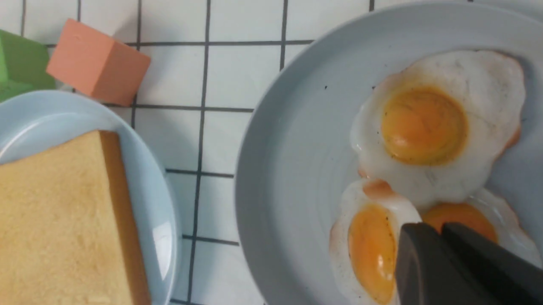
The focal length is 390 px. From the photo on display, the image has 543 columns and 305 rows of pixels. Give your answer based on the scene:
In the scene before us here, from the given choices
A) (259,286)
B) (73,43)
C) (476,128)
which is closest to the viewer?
(476,128)

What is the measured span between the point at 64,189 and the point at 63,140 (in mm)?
39

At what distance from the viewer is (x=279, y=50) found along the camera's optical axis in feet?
0.77

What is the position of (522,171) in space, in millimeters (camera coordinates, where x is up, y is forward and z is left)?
(-9, 189, -124)

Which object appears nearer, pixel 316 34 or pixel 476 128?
pixel 476 128

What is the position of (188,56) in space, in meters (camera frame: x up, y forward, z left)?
(0.062, 0.255, 0.054)

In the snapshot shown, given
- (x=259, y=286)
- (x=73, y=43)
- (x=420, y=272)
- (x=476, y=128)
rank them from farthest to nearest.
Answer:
(x=73, y=43)
(x=259, y=286)
(x=476, y=128)
(x=420, y=272)

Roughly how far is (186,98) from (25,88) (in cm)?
10.9

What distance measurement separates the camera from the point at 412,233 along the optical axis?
0.10 meters

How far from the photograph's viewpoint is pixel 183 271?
0.25 metres

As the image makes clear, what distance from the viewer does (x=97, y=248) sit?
0.774 ft

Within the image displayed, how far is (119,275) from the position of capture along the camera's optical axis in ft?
0.75

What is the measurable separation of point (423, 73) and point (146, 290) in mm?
204

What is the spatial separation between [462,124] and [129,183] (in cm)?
19.8

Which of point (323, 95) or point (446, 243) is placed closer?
point (446, 243)

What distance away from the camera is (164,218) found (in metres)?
0.24

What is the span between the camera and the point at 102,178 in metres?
0.24

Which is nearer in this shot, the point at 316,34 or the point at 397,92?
the point at 397,92

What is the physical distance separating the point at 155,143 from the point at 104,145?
31mm

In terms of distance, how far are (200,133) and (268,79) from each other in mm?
56

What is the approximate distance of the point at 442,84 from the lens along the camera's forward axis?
194 millimetres

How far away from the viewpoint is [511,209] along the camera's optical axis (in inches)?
7.34

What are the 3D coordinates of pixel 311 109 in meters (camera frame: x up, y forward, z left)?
(0.025, 0.222, -0.023)
